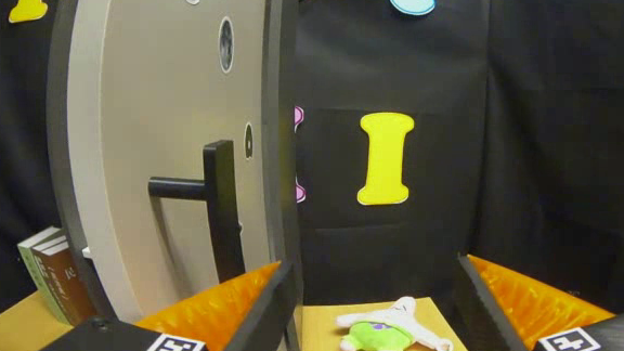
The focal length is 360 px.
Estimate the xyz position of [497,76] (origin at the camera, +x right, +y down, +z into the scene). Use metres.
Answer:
(0.540, -0.312, 0.867)

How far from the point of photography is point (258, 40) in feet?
1.205

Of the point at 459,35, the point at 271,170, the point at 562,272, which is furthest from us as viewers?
the point at 459,35

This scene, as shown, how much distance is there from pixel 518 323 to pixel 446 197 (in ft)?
3.192

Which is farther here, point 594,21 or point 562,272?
point 562,272

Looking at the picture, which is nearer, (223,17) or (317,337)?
(223,17)

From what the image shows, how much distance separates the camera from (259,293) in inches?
5.41

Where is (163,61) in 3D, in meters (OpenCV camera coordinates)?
(-0.074, -0.057, 0.148)

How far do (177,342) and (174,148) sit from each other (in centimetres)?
11.5

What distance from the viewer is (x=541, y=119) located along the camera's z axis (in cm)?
71.1

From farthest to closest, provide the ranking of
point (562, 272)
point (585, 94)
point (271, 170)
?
point (562, 272) > point (585, 94) > point (271, 170)

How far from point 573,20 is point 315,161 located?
0.769 meters

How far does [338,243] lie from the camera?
1.009 m

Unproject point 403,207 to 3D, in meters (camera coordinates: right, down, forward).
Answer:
(0.264, 0.112, 0.997)

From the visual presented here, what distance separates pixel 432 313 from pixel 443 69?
758 millimetres

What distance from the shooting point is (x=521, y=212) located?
2.737 feet

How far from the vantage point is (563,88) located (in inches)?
24.11

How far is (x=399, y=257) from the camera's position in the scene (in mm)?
1040

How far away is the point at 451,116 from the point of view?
934mm

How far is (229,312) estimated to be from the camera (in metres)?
0.118

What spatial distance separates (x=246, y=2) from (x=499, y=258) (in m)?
1.015

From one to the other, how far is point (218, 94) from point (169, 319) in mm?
185
